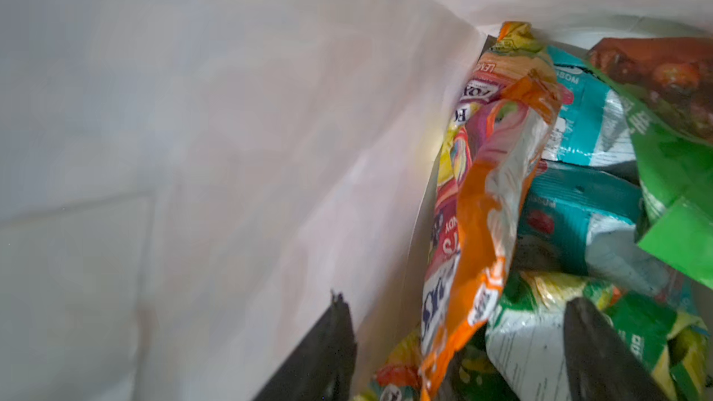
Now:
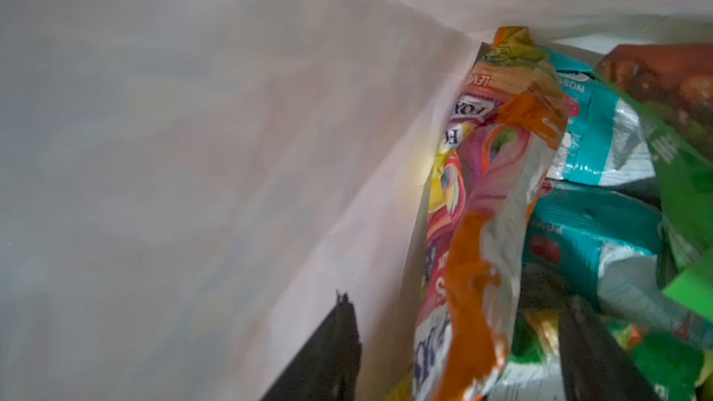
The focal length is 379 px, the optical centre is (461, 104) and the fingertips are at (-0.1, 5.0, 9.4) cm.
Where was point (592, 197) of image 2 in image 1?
[582, 176]
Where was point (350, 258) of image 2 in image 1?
[371, 210]
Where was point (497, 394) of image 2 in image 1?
[494, 341]
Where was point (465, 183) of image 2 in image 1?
[471, 152]
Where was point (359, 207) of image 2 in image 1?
[379, 165]
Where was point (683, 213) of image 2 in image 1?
[653, 174]
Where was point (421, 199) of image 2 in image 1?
[432, 171]
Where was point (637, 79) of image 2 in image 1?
[618, 66]
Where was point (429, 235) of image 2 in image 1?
[438, 204]
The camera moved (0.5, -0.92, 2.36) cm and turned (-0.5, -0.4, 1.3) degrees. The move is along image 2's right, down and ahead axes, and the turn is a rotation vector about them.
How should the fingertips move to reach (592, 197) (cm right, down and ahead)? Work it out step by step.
In image 1: (582, 176)
Lens distortion: small
Without the rotation = (582, 176) rotated by (0.5, 0.4, -1.3) degrees = (586, 170)
Parallax in y = 170 − 197 = -27 px
Pixels from centre = 170 − 104 = 66 px
Depth = (focal length × move down − pixels from centre × move ahead) / parallax = (379 × (-0.92) − 66 × 2.36) / (-27) = (-348.68 − 155.76) / (-27) = -504.44 / (-27) = 18.7 cm
Right of the camera ≈ 6.5 cm
Down from the camera ≈ 4.3 cm
From the fingertips = (right, down, depth) − fingertips = (6.5, 4.3, 18.7) − (-0.1, 5.0, 9.4) = (6.6, -0.7, 9.3) cm
Would closing now pinch that exact spot? no
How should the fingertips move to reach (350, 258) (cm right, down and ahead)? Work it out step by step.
In image 1: (371, 210)
Lens distortion: small
Without the rotation = (371, 210) rotated by (0.5, 0.4, -1.3) degrees = (376, 208)
Parallax in y = 208 − 258 = -50 px
Pixels from centre = 208 − 104 = 104 px
Depth = (focal length × move down − pixels from centre × move ahead) / parallax = (379 × (-0.92) − 104 × 2.36) / (-50) = (-348.68 − 245.44) / (-50) = -594.12 / (-50) = 11.9 cm
Right of the camera ≈ -3.5 cm
Down from the camera ≈ 4.6 cm
From the fingertips = (right, down, depth) − fingertips = (-3.5, 4.6, 11.9) − (-0.1, 5.0, 9.4) = (-3.4, -0.4, 2.5) cm
Would closing now pinch that exact spot? no
